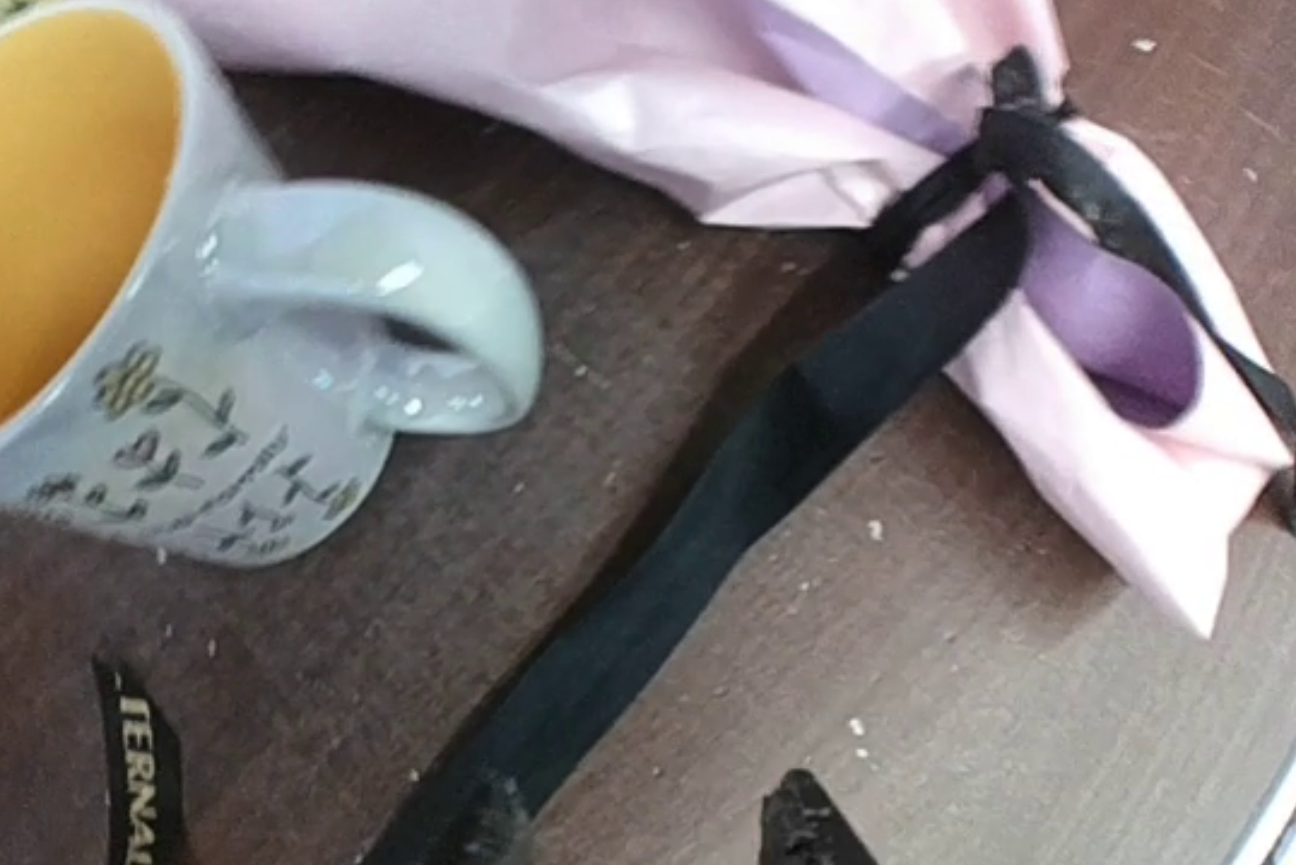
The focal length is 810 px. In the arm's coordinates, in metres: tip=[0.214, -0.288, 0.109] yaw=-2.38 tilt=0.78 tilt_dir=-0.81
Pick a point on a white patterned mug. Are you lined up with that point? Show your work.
White patterned mug: pixel (121, 333)
Going straight down, the gripper lands at: (644, 746)
Offset right in the image ≈ -0.070 m
Offset up in the image ≈ 0.056 m
Image right, in the arm's axes = (cos(yaw), sin(yaw)) = (cos(-2.38), sin(-2.38)) = (-0.724, -0.690)
Image up, in the arm's axes = (-sin(yaw), cos(yaw)) = (0.690, -0.724)
Move = offset right × image right + offset up × image up = -0.070 × (-0.724, -0.690) + 0.056 × (0.690, -0.724) = (0.089, 0.008) m
Goal = tip + move = (0.214, -0.288) + (0.089, 0.008) = (0.303, -0.280) m
Distance to move = √(0.089² + 0.008²) = 0.089 m
Lined up (within 0.02 m)? 0.089 ≥ 0.02, so no
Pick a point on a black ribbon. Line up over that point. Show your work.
Black ribbon: pixel (870, 365)
Going straight down, the gripper lands at: (644, 746)
Offset right in the image ≈ 0.052 m
Offset up in the image ≈ 0.085 m
Image right, in the arm's axes = (cos(yaw), sin(yaw)) = (cos(-2.38), sin(-2.38)) = (-0.724, -0.690)
Image up, in the arm's axes = (-sin(yaw), cos(yaw)) = (0.690, -0.724)
Move = offset right × image right + offset up × image up = 0.052 × (-0.724, -0.690) + 0.085 × (0.690, -0.724) = (0.021, -0.097) m
Goal = tip + move = (0.214, -0.288) + (0.021, -0.097) = (0.235, -0.385) m
Distance to move = √(0.021² + (-0.097)²) = 0.099 m
Lined up to begin with (within 0.02 m)? 0.099 ≥ 0.02, so no
